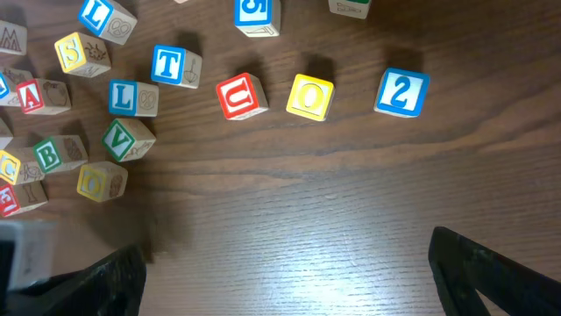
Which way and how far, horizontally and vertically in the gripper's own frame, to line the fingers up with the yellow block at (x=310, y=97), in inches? 1.0 inches right; 0.9 inches up
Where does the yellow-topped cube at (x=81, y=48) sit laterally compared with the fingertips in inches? 7.2 inches left
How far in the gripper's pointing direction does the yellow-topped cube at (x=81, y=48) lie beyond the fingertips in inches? 8.0 inches
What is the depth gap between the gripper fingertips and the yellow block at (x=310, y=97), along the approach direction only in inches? 5.6 inches
